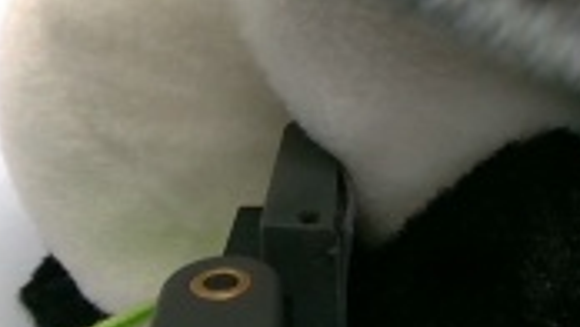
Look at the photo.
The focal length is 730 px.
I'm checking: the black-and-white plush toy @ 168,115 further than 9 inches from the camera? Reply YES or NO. NO
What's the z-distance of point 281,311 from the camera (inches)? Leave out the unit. 2.7
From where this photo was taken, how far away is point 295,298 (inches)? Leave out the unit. 3.0
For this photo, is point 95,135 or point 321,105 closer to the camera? point 321,105
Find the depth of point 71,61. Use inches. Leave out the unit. 4.1
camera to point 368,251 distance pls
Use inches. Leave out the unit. 3.7
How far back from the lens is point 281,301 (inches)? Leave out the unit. 2.7
